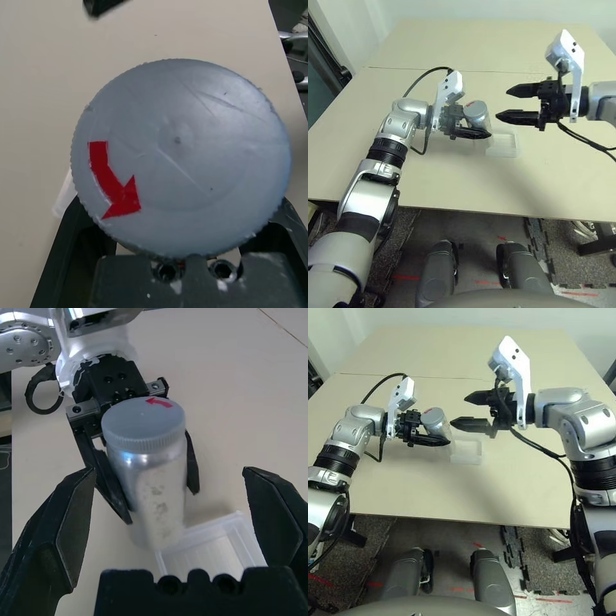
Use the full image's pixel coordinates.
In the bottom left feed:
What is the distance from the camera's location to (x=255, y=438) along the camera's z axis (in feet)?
1.301

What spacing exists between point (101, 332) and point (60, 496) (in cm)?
13.2

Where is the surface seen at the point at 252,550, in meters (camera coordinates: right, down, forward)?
(0.107, 0.097, 0.277)

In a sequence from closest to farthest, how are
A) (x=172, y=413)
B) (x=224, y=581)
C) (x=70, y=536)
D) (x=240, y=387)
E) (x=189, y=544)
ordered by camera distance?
(x=224, y=581) < (x=70, y=536) < (x=172, y=413) < (x=189, y=544) < (x=240, y=387)

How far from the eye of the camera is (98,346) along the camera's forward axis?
0.602ft

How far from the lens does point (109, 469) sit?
17.1 centimetres

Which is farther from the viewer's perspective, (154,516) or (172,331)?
(172,331)

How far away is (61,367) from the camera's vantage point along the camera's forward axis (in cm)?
18.8

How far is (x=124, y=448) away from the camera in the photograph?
14.2 centimetres

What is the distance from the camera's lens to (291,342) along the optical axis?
0.583 m

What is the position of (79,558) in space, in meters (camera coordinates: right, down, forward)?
(-0.029, 0.038, 0.098)

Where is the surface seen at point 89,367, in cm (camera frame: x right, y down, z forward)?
(-4.7, -6.9, 18.4)

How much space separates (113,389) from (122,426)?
0.161 ft

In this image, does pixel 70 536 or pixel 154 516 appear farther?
pixel 154 516

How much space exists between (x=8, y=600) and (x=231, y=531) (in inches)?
10.58

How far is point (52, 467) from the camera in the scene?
1.170 ft

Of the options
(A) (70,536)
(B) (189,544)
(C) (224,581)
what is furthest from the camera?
(B) (189,544)

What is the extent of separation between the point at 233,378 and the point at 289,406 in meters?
0.113

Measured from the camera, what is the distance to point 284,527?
0.085 metres

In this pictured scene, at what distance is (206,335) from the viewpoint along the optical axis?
0.601 m

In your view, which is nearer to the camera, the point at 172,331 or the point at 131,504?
the point at 131,504

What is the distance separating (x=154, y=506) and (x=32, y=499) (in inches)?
8.83

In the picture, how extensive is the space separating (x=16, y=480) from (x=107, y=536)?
0.154m
